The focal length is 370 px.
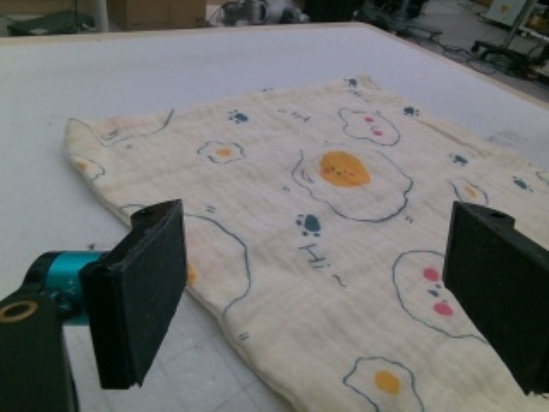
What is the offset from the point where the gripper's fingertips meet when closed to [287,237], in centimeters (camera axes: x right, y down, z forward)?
(-0.5, 0.9, 8.0)

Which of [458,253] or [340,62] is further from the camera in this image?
[340,62]

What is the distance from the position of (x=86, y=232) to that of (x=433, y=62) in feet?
1.57

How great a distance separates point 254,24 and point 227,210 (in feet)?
8.17

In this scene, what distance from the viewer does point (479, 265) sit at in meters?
0.09

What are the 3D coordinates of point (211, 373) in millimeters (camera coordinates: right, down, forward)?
(-23, 61, 135)

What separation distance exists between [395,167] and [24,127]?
0.795 ft

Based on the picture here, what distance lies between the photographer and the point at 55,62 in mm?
298

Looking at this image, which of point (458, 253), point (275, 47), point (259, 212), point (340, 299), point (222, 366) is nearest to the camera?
point (458, 253)

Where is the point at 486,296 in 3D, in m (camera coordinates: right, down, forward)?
(0.047, 0.020, 0.082)

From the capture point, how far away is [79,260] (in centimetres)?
7.6

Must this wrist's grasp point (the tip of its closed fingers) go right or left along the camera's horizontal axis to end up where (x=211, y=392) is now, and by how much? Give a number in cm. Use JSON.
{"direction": "left", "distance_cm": 3.3}

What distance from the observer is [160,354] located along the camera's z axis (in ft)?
0.45

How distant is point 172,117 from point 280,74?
0.14 m

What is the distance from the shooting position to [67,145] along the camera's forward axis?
0.22m

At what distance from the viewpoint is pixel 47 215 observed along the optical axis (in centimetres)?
17.7

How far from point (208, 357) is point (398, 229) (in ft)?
0.43

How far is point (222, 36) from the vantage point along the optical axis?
41.6 centimetres

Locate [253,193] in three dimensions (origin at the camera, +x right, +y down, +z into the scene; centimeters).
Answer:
(-1.2, -0.7, 21.6)

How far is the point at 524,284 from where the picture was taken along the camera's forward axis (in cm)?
7.0

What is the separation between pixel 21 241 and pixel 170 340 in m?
0.08

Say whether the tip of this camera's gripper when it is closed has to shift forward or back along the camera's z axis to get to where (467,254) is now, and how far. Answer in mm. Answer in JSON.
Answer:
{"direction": "back", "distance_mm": 23}

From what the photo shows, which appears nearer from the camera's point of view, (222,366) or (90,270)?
(90,270)

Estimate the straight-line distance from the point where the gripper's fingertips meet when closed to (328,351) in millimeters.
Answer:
63

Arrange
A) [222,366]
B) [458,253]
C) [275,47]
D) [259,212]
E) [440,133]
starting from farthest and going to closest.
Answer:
[275,47]
[440,133]
[259,212]
[222,366]
[458,253]

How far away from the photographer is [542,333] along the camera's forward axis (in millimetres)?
65

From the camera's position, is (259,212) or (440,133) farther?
(440,133)
